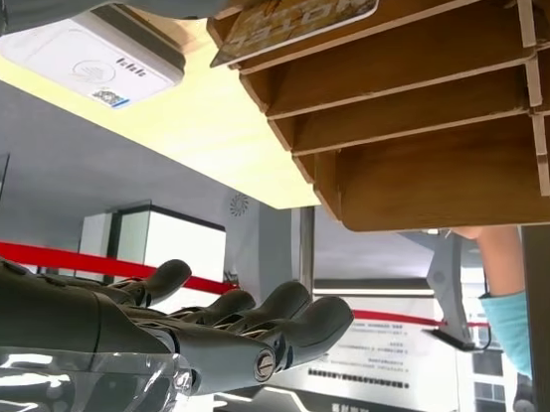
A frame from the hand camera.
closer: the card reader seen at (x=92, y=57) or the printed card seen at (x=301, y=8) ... printed card
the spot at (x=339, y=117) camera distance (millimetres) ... 202
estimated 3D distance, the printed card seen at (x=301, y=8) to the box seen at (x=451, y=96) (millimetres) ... 78
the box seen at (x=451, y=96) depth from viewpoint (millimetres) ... 177
